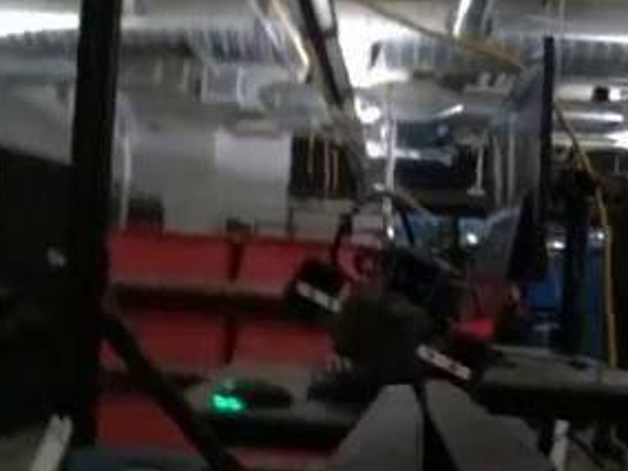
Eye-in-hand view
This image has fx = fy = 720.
Distance of the point at (368, 40) from camera < 23 feet? Yes or no?
Answer: Yes
Distance of the point at (478, 111) from camera < 20 feet? Yes or no?
Answer: Yes
Distance of the point at (341, 281) from camera < 1 foot? Yes or no?
Answer: No
Distance of the point at (248, 1) from camera < 20 feet? Yes or no?
Answer: Yes
Distance of the point at (222, 308) from camera < 5.1 feet? Yes or no?
Answer: No
